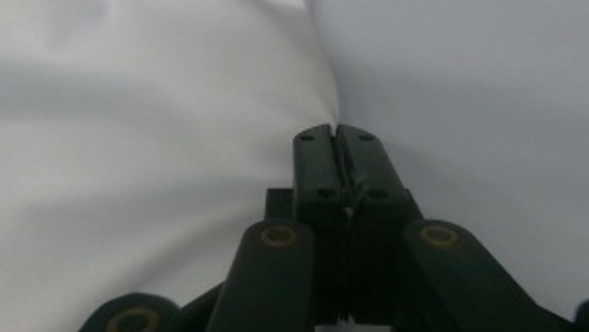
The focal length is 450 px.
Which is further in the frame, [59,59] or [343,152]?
[59,59]

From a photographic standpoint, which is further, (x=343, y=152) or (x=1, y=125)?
(x=1, y=125)

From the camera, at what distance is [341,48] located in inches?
5.14

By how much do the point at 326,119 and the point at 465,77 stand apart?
0.045 meters

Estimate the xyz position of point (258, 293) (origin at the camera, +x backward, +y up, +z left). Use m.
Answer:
(-0.062, -0.017, 0.005)

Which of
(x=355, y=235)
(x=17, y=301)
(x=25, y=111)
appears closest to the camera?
(x=355, y=235)

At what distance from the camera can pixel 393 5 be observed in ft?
0.450

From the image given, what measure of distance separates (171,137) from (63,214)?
0.033 meters

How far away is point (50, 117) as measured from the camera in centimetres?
12.5

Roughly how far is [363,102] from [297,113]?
0.020 m

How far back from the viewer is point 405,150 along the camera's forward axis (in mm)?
123

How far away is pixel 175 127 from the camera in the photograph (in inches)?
4.69

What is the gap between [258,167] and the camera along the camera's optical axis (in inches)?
4.56

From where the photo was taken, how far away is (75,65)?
12.8 centimetres

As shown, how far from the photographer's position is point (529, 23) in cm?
13.5

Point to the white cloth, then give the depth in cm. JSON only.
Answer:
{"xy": [77, 152], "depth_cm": 12.0}

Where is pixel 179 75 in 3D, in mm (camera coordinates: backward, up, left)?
(-124, 25, 32)

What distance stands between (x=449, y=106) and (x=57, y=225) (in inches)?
4.29
